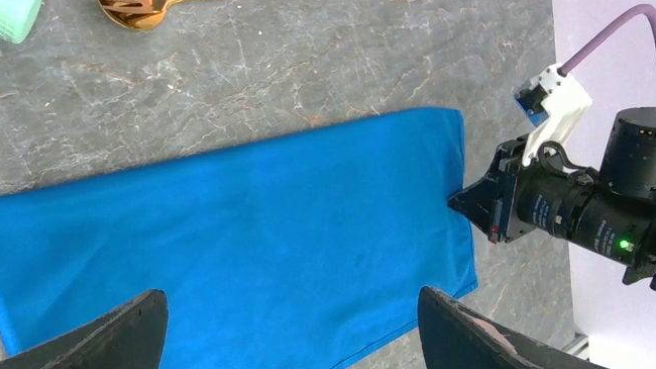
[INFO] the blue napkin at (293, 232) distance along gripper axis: 178 millimeters
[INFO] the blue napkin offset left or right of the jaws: 1 millimeter right
